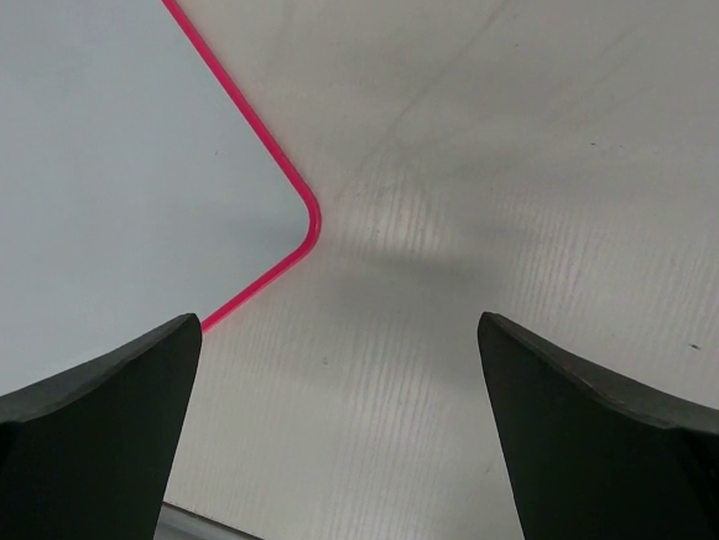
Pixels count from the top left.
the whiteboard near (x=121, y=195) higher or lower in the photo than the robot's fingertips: Higher
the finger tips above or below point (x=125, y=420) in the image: Above
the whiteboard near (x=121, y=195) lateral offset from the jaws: Left 13.5 centimeters
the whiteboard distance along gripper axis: 14.3 centimeters
